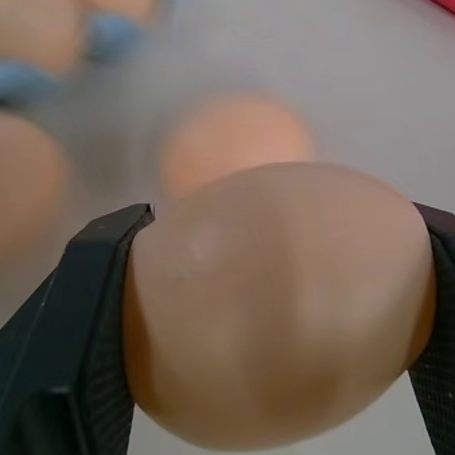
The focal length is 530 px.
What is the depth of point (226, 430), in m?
0.069
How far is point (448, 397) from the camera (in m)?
0.071
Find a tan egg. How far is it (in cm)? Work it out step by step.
Location: (280, 291)
Edges: (124, 314), (432, 298)
Size in the image = √((432 − 124)² + (314 − 298)²) = 308 px
Actual size ≈ 4.3 cm
Distance = focal length × actual size / size in the image = 530 × 4.3 / 308 = 7.4 cm
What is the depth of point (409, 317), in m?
0.072
